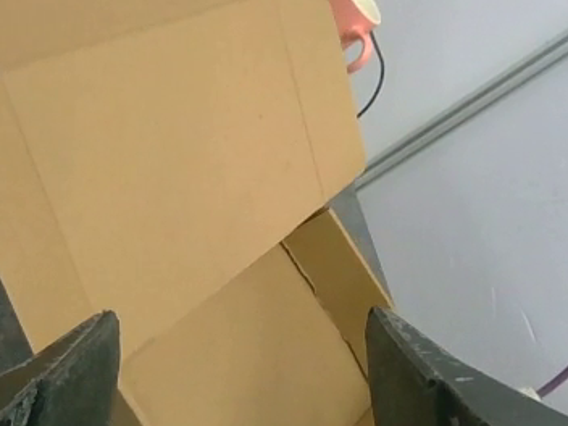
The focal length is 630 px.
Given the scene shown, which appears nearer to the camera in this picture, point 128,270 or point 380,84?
point 128,270

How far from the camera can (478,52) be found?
974 mm

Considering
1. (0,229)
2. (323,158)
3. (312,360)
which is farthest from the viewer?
(312,360)

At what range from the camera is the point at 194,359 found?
482 mm

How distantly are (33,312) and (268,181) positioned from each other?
0.21 m

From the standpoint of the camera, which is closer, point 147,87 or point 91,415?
point 91,415

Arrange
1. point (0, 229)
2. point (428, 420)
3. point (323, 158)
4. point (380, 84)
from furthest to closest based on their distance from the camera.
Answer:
point (380, 84) → point (323, 158) → point (0, 229) → point (428, 420)

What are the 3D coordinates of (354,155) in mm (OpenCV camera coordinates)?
(63, -51, 583)

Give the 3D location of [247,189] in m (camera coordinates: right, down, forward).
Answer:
(-0.027, -0.017, 0.460)

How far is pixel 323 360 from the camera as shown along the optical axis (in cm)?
59.4

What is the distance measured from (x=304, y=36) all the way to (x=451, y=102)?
1.934 feet

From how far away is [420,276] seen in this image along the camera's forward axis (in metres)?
1.03

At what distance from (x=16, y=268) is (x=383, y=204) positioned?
0.86 metres

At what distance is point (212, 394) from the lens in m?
0.48

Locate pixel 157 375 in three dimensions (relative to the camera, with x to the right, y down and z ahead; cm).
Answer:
(-9.3, 11.9, 45.3)

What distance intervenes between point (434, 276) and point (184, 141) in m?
0.69

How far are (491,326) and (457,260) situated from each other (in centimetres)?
11.7

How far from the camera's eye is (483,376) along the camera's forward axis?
102mm

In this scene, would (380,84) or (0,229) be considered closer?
(0,229)

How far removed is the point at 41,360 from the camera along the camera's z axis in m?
0.11

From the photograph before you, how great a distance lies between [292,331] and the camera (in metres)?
0.58

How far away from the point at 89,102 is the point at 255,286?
0.843 feet

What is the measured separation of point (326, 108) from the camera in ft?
1.80
